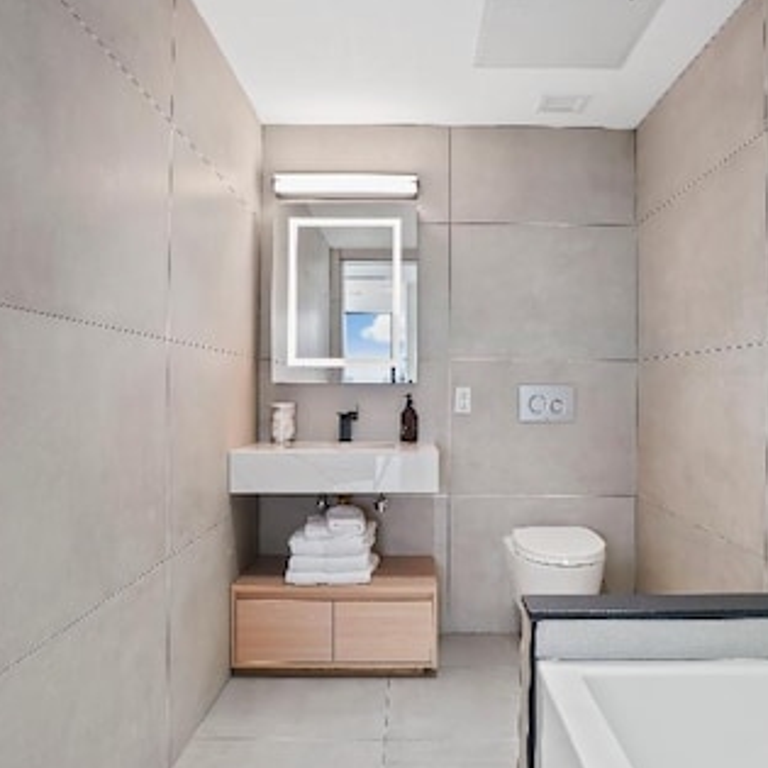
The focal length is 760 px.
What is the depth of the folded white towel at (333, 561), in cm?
311.3
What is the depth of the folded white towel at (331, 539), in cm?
312.7
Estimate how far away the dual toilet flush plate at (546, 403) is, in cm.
358.4
